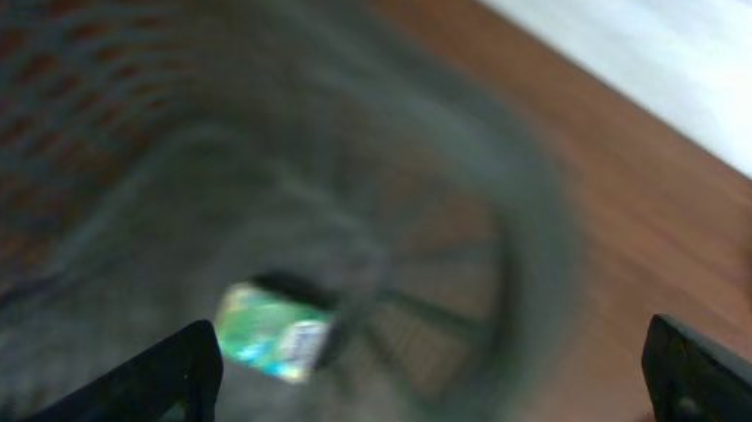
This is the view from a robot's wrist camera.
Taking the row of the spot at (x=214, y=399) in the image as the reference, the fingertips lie above it.
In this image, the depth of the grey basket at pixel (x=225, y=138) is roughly 400 millimetres.
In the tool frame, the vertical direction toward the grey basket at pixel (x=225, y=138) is down.
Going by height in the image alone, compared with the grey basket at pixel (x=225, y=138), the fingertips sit lower.
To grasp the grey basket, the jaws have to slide left.
